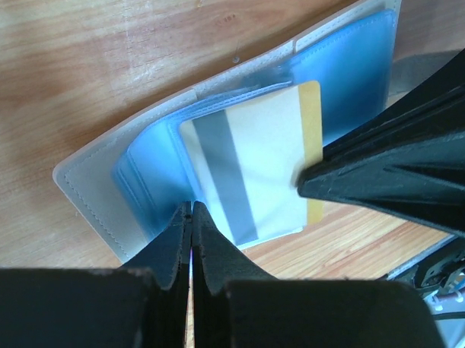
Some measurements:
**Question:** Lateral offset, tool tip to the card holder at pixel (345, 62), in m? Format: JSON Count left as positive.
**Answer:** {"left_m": -0.069}

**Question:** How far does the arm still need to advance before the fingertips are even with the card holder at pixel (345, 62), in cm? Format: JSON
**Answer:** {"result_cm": 4.9}

